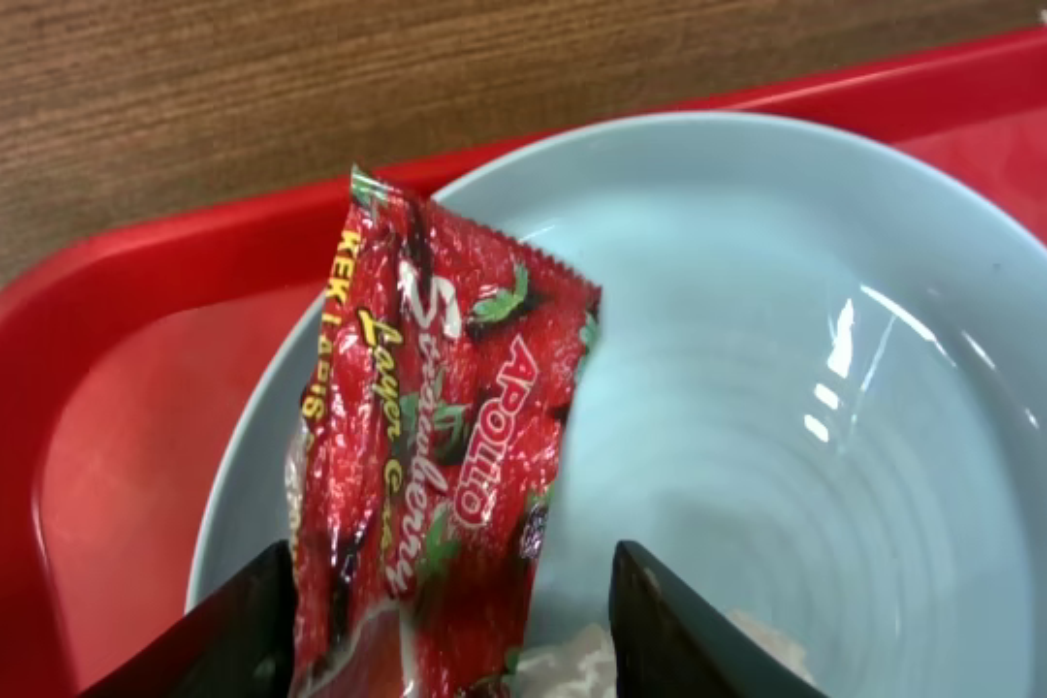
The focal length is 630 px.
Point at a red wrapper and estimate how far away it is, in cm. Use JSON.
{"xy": [458, 313], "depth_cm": 9.9}
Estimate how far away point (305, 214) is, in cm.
11.2
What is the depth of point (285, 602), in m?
0.082
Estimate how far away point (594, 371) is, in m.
0.128
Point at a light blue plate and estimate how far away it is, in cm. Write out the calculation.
Position in the image: (824, 437)
Opposite edges: (759, 117), (759, 617)
Apparent span = 617 - 117 = 500 px
Physical span ≈ 9.9 cm
Distance from the camera = focal length * physical span / apparent span = 630 * 9.9 / 500 = 12.5 cm
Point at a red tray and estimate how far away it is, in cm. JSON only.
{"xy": [94, 379], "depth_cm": 11.8}
